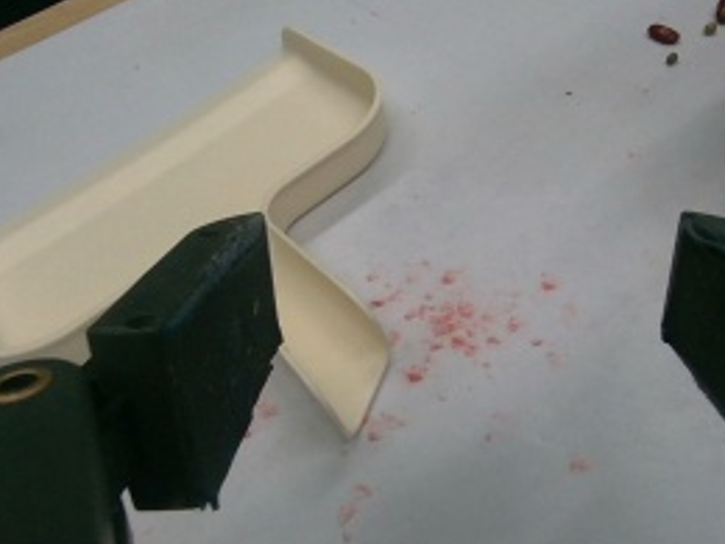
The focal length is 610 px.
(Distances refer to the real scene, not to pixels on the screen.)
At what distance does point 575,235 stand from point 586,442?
0.072 metres

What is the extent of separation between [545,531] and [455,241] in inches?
3.91

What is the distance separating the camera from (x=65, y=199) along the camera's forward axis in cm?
27.5

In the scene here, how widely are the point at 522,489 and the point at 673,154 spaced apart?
0.433 feet

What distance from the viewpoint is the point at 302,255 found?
194 millimetres

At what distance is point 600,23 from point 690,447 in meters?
0.197

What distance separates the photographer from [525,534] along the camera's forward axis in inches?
5.61

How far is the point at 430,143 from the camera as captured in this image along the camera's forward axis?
241mm

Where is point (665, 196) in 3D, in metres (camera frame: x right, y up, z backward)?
(0.102, 0.026, -0.194)

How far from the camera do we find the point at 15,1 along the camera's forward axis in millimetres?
1600

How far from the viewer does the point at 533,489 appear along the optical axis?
148mm

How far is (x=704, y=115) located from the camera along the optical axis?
0.212 metres

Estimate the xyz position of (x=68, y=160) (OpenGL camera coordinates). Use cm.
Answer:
(-13.3, 5.1, -29.8)

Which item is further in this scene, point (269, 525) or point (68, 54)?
point (68, 54)

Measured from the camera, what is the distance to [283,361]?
0.635 feet

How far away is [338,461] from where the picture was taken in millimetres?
168

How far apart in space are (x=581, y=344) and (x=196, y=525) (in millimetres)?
118

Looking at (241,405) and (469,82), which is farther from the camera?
(469,82)

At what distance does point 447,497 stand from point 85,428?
107 millimetres

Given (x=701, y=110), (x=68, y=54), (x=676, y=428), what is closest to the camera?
(x=676, y=428)

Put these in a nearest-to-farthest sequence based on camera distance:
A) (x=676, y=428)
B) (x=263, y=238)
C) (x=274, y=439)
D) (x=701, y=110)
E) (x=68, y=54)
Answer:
(x=263, y=238) → (x=676, y=428) → (x=274, y=439) → (x=701, y=110) → (x=68, y=54)

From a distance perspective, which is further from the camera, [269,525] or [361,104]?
[361,104]

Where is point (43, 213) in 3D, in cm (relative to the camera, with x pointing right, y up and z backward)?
(-13.2, 2.4, -27.3)
